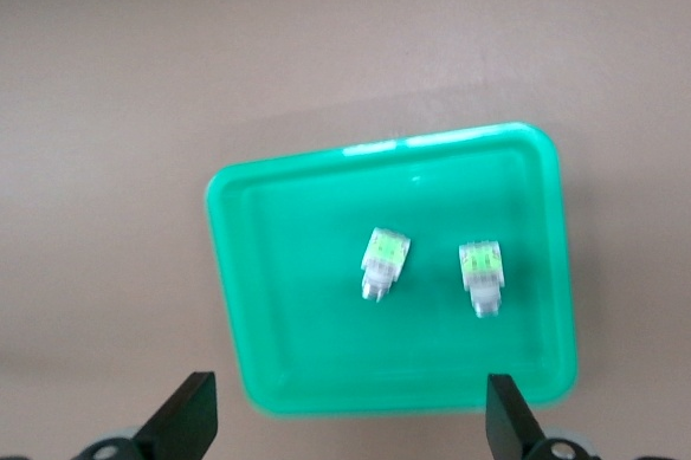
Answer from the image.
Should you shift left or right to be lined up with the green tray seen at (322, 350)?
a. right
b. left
b. left
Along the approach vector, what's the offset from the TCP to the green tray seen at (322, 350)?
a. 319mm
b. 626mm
a. 319mm
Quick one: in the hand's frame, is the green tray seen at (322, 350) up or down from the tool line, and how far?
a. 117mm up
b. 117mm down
b. 117mm down
